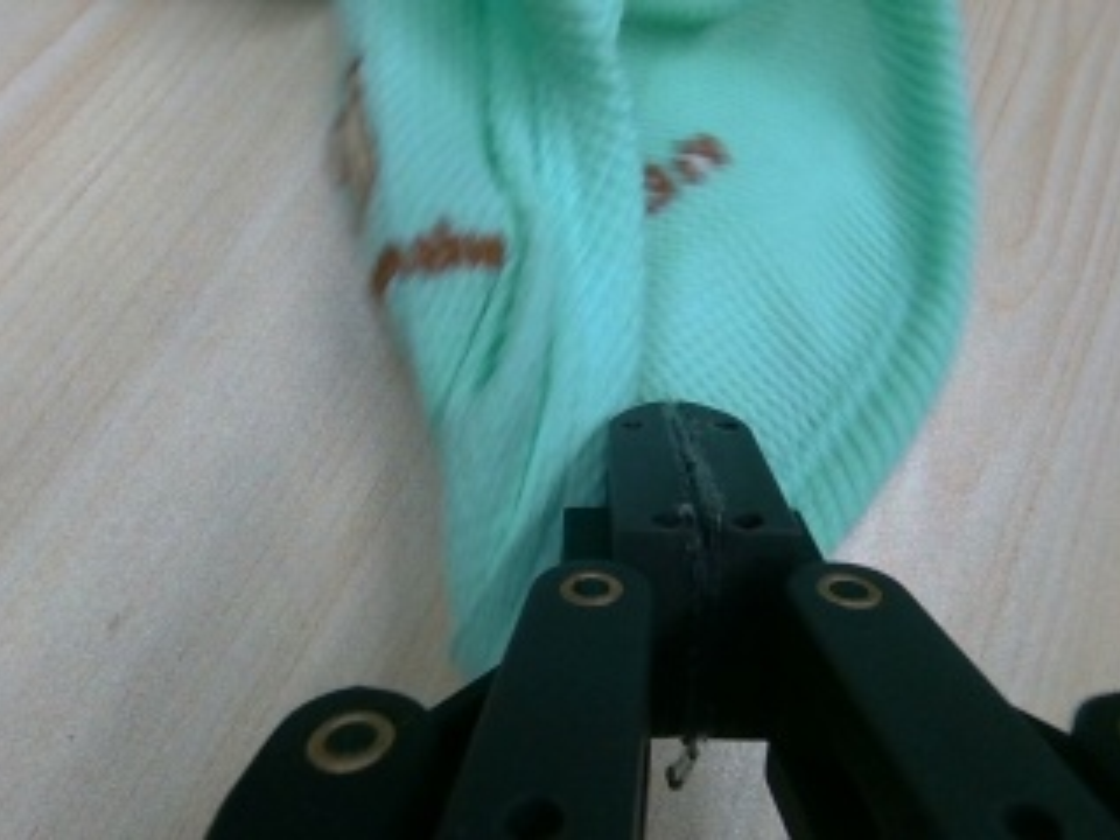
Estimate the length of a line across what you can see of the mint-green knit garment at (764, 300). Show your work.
True size ≈ 8.8 cm
Edge pixels: (399, 337), (963, 280)
Size in pixels = √((963 - 399)² + (337 - 280)²) = 567 px
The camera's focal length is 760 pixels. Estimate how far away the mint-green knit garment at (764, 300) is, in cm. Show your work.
Depth = focal length × true size / size in pixels = 760 × 8.8 / 567 = 11.8 cm
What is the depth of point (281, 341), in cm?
11.2
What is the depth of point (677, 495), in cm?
8.1
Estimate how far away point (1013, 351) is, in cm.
13.6
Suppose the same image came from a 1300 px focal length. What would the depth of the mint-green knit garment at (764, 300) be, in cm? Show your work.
Depth = focal length × true size / size in pixels = 1300 × 8.8 / 567 = 20.2 cm
